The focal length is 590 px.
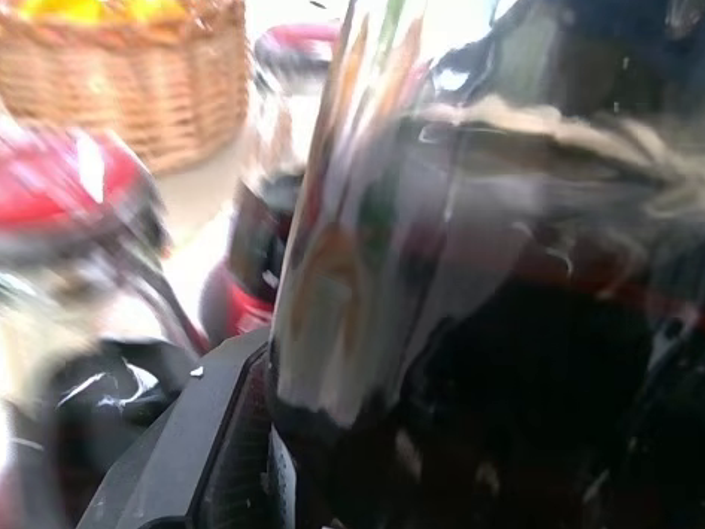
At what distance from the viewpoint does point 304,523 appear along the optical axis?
6.6 centimetres

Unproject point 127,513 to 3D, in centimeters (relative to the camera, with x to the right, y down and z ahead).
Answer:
(-2.3, 2.5, 6.0)

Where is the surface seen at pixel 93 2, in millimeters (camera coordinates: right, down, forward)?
(-184, -187, 442)

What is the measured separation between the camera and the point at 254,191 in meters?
0.154

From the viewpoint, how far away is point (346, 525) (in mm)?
61

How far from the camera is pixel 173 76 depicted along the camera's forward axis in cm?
38.6

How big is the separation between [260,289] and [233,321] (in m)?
0.012

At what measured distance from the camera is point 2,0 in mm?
419

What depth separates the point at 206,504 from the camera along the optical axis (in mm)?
61

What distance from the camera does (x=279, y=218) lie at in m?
0.155

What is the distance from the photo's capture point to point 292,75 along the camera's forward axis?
0.141 m

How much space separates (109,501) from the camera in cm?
6.3

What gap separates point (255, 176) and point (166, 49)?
0.259 m

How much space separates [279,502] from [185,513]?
0.045ft

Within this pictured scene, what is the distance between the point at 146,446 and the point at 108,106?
35.3cm

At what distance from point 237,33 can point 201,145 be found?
81mm

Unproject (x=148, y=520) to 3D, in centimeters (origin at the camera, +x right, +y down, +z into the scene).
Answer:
(-2.0, 2.6, 5.9)

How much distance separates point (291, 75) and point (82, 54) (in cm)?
26.7
